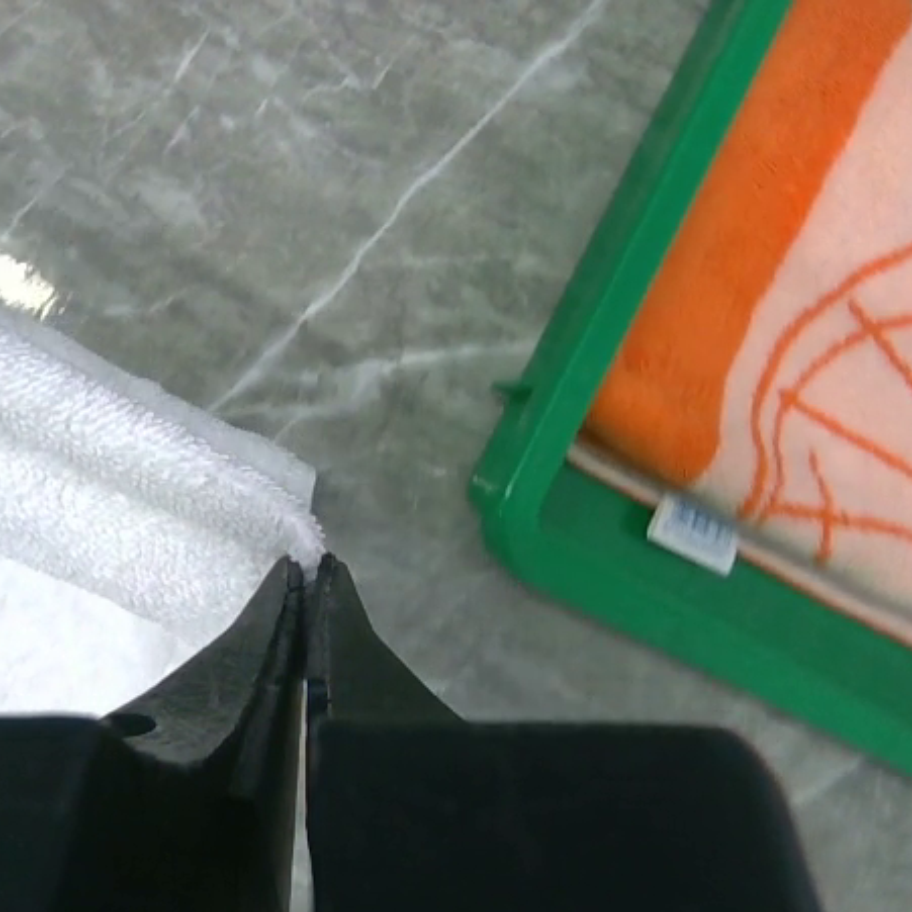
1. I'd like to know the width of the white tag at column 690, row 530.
That'd be about 17mm.
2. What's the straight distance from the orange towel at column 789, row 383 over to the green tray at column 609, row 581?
Straight line: 98mm.
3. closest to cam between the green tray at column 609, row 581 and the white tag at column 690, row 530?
The green tray is closer.
